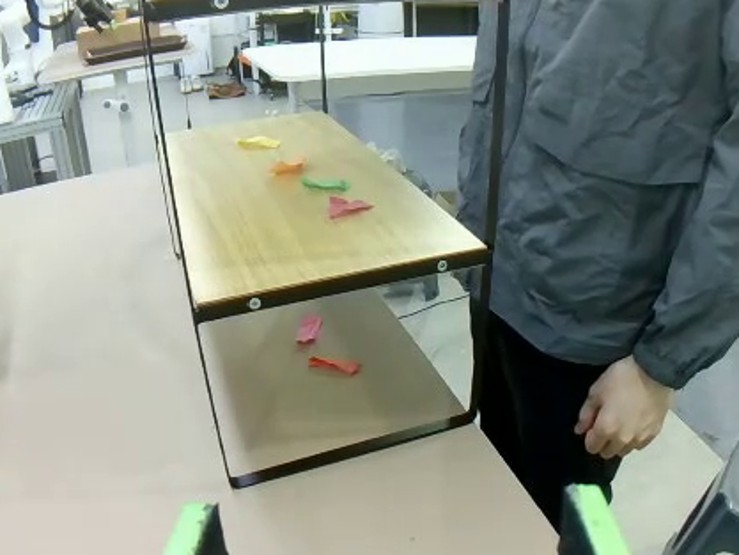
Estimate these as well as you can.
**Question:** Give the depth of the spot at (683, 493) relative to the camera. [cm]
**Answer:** 152.1 centimetres.

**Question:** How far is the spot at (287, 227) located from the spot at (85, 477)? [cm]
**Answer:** 25.7 centimetres.

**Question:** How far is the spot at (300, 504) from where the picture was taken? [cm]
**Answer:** 44.4 centimetres.

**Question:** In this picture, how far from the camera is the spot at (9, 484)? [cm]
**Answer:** 44.8 centimetres.

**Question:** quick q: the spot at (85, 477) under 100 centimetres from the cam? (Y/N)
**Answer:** Y.

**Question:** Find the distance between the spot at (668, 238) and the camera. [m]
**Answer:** 0.544 metres.

